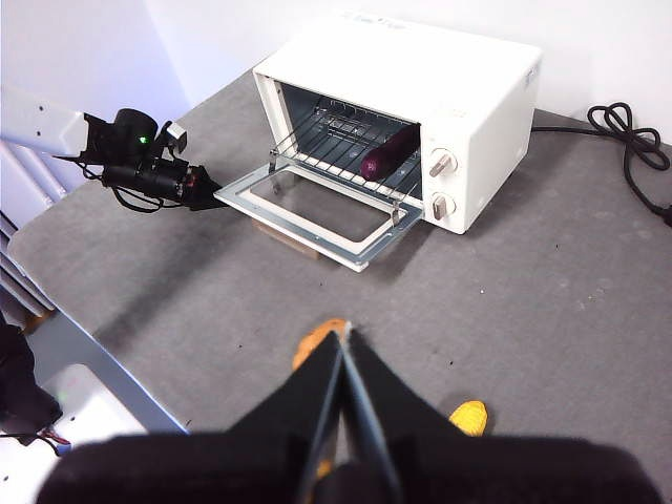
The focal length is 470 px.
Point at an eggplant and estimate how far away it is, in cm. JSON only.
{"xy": [389, 156], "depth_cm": 65.1}
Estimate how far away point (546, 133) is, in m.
0.822
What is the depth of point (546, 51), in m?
0.778
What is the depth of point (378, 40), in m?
0.698
